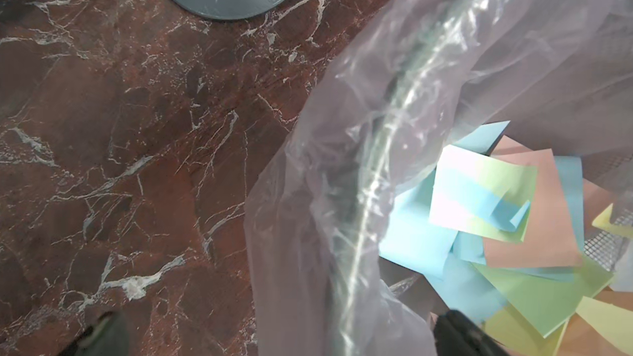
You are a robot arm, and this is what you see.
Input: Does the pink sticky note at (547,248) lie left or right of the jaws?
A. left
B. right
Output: B.
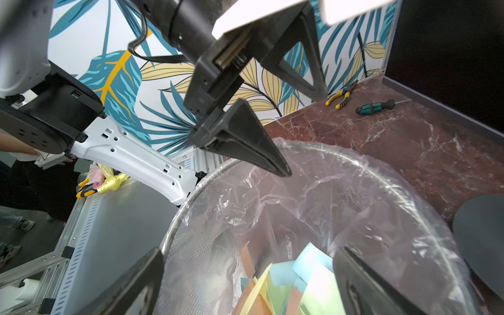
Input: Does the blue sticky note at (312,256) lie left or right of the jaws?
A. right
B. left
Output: A.
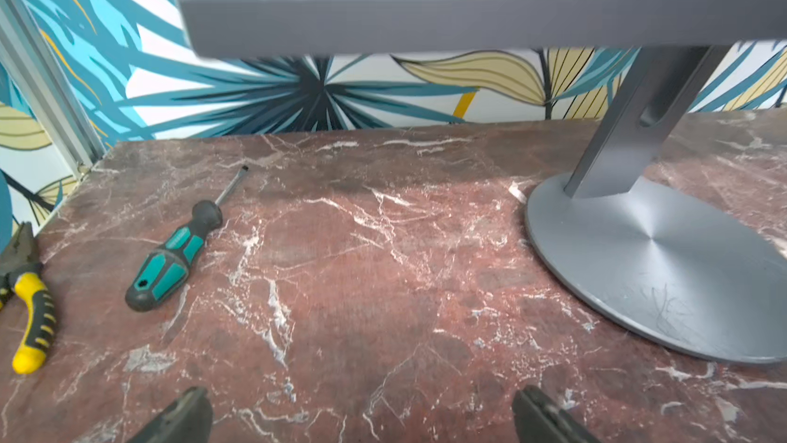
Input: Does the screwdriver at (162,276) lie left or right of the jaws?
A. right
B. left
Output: B.
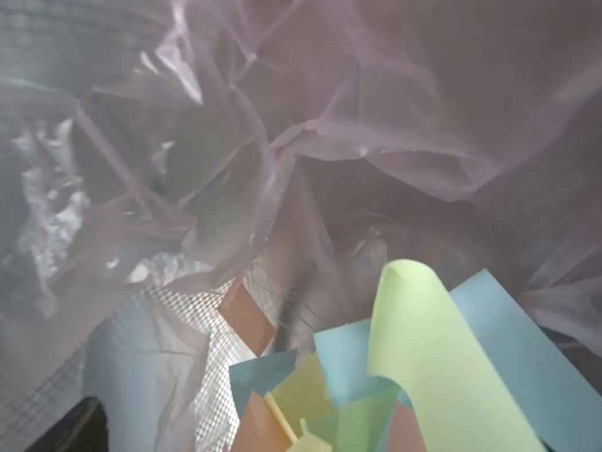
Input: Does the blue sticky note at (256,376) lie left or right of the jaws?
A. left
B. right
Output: A.
